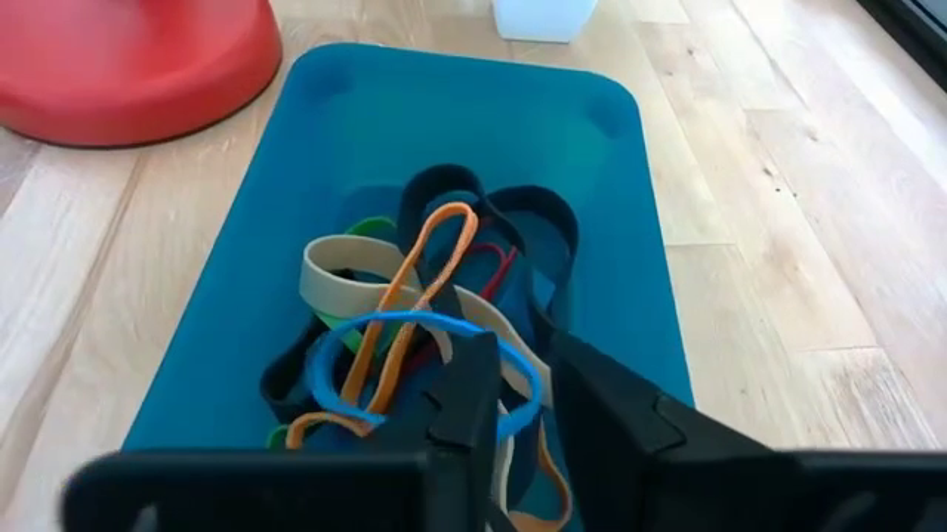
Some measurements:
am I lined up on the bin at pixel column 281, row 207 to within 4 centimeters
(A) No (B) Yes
(A) No
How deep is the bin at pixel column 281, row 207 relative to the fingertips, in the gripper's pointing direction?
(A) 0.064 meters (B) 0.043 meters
(A) 0.064 meters
